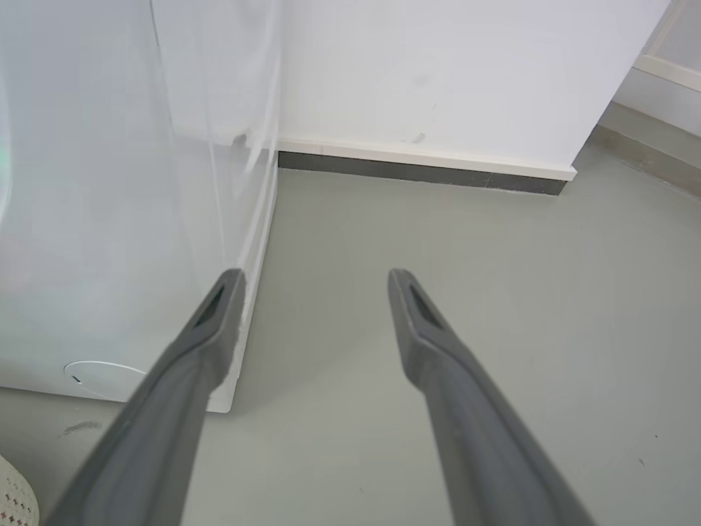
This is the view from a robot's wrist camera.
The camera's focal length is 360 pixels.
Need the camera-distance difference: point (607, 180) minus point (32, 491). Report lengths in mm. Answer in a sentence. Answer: Point (607, 180) is farther by 719 mm.
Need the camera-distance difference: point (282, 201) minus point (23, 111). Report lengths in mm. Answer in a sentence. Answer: Point (282, 201) is farther by 624 mm.
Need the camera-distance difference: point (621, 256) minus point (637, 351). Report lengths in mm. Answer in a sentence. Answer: Point (621, 256) is farther by 173 mm.
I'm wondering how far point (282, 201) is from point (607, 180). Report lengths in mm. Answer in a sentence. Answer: It's about 882 mm.
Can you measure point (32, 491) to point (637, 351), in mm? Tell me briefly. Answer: Straight line: 848 mm.
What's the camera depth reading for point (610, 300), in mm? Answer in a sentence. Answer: It's 703 mm away.
